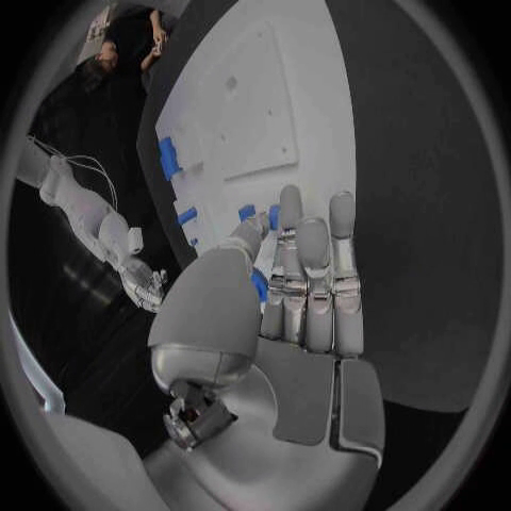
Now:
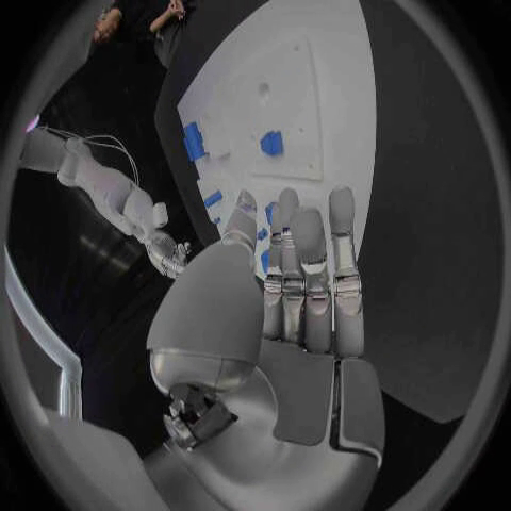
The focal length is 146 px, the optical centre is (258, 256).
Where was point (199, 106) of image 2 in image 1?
[173, 120]
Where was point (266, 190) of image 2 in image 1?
[240, 192]
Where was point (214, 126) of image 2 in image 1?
[187, 136]
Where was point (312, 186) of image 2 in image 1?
[288, 176]
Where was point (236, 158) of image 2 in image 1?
[209, 165]
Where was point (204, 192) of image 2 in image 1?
[181, 212]
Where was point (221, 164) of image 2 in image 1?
[196, 176]
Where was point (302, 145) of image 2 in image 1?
[273, 130]
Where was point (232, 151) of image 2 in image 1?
[205, 159]
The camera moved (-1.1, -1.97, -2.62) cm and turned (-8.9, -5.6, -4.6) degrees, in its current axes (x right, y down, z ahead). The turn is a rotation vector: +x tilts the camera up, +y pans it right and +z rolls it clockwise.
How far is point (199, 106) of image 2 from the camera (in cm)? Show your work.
Same point in image 1: (173, 120)
Lens distortion: too large to triangulate
Depth ≈ 19.8 cm
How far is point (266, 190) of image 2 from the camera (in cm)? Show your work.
Same point in image 1: (240, 192)
Lens distortion: too large to triangulate
Depth ≈ 19.7 cm
